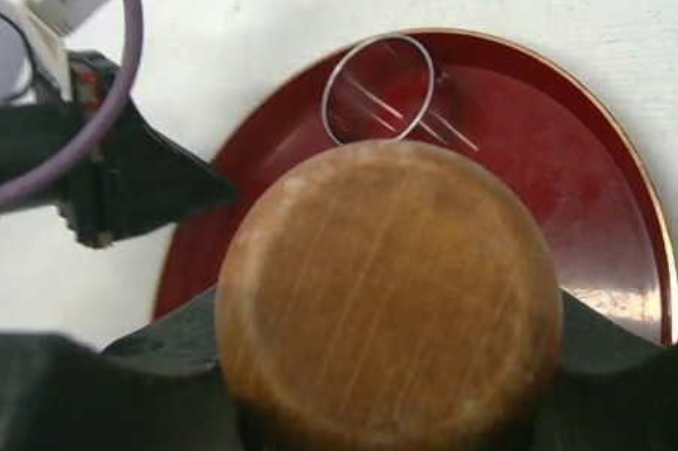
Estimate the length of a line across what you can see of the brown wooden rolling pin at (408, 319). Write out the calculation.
Actual span ≈ 3.8 cm
Opposite edges: (216, 319), (560, 319)
Apparent span = 560 - 216 = 344 px
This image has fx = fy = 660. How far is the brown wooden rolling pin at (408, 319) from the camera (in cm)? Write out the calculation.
Distance from the camera = focal length · actual span / apparent span = 660 · 3.8 / 344 = 7.3 cm
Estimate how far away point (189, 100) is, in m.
0.49
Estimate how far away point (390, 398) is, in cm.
6.7
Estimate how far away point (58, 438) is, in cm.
3.9
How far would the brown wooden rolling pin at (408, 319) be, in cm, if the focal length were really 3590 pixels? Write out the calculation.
Distance from the camera = focal length · actual span / apparent span = 3590 · 3.8 / 344 = 39.7 cm
